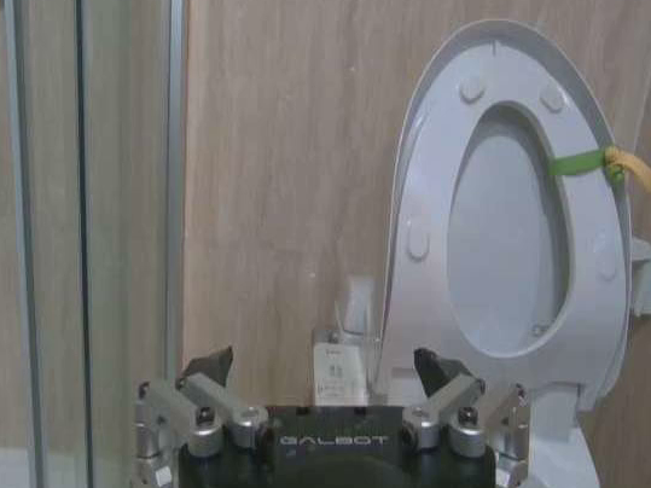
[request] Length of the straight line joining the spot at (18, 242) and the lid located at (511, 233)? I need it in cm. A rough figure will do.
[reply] approximately 72 cm
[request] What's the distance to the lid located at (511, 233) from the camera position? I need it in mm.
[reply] approximately 667 mm
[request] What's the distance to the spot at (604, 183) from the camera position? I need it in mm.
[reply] approximately 622 mm
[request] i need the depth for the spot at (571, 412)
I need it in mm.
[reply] approximately 654 mm
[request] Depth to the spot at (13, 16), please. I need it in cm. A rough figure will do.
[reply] approximately 47 cm
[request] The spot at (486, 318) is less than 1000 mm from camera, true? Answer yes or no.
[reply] yes
